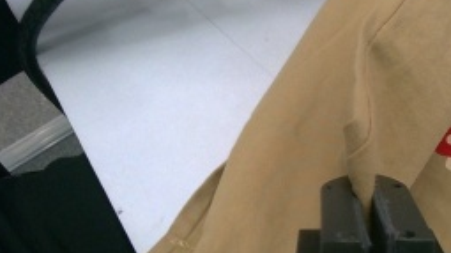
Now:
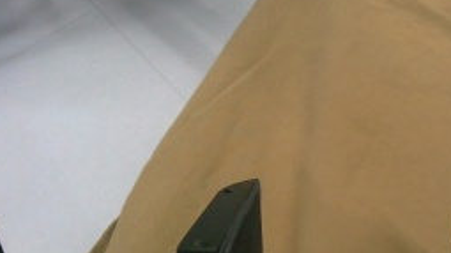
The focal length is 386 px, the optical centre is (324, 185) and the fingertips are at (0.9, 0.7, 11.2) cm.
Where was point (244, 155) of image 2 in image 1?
[333, 106]
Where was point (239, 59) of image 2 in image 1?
[325, 29]
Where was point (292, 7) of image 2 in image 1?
out of view
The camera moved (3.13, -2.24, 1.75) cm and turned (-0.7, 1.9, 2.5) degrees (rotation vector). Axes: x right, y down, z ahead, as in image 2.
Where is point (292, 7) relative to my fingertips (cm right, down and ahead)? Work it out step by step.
Same point in image 1: out of view, so can't triangulate
Depth ≈ 22.3 cm
Right of the camera = (x − centre x) × depth / focal length = (292 − 324) × 22.3 / 386 = -1.8 cm
Down from the camera = (y − centre y) × depth / focal length = (7 − 185) × 22.3 / 386 = -10.3 cm
From the fingertips = (right, down, depth) − fingertips = (-1.8, -10.3, 22.3) − (0.9, 0.7, 11.2) = (-2.7, -11.0, 11.1) cm
Between the fingers? no
